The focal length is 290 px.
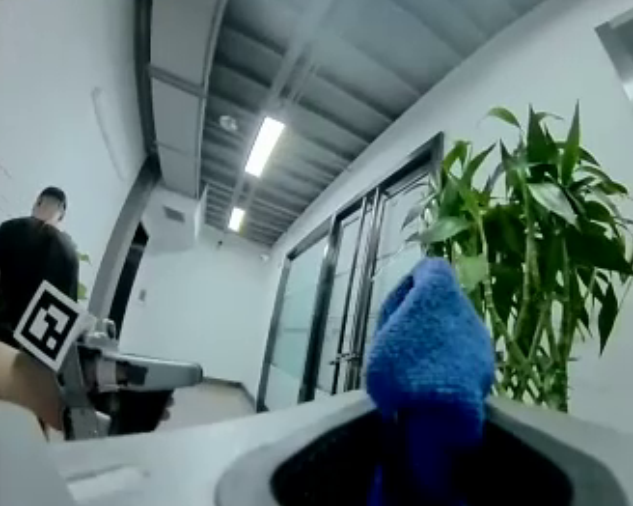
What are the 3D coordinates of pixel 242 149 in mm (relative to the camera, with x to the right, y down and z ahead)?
(-996, -1299, 3832)

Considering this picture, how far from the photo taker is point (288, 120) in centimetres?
322.6

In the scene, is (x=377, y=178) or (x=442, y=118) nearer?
(x=442, y=118)

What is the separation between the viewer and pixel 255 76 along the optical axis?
8.932 ft

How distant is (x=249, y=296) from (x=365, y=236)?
3961mm

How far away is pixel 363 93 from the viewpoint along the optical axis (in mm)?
2592

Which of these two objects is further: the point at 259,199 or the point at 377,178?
the point at 259,199

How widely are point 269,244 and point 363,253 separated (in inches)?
156.49

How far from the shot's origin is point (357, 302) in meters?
2.256

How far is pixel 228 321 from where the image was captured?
18.827ft

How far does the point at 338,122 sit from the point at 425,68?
1163 mm

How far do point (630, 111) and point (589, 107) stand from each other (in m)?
0.194

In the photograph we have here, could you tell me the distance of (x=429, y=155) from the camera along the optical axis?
191.8 centimetres

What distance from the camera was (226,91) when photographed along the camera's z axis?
9.784 ft

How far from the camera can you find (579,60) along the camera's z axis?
0.834 m

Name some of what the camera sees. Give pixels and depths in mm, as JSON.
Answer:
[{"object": "cloth", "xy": [425, 394], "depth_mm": 66}, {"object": "plant", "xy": [547, 244], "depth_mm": 459}]

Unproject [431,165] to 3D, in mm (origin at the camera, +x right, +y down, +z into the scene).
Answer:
(743, -607, 1815)

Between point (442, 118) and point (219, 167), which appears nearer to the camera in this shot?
point (442, 118)
